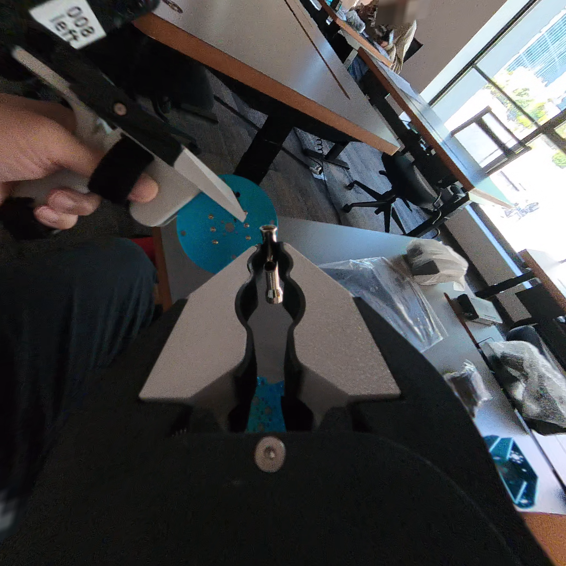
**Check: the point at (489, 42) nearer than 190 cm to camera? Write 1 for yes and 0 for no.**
0

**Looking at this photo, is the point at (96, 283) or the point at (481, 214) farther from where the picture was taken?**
The point at (481, 214) is further.

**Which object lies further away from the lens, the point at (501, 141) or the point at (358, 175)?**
The point at (358, 175), it's more distant.

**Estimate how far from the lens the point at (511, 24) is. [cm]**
About 277 cm from the camera.

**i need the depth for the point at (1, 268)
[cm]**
About 30 cm.

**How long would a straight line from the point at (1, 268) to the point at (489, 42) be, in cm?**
Best guess: 462 cm.

